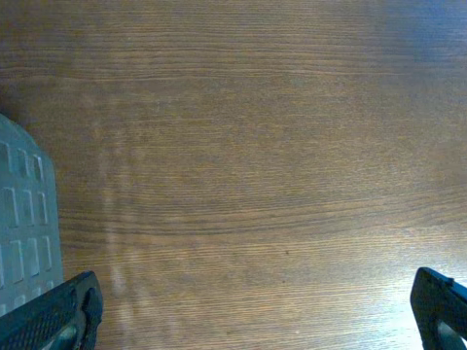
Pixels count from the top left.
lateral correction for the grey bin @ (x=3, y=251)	Left.
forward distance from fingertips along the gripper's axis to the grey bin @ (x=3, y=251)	0.098 m.
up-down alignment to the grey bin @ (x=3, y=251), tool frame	0.068 m down.
